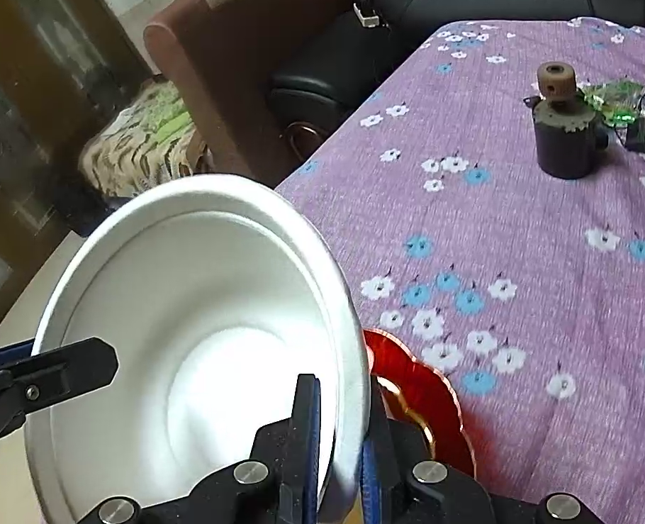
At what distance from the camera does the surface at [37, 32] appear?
I'd say 222.5 cm.
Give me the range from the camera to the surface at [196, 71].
Estimated at 118.7 cm.
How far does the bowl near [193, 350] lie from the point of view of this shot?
Estimated at 17.2 cm.
